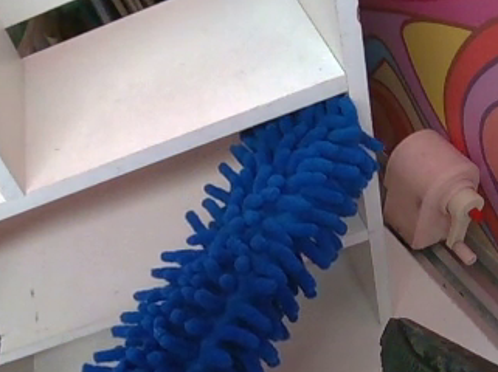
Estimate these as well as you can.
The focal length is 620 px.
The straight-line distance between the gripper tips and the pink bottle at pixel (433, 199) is 40.0 centimeters.
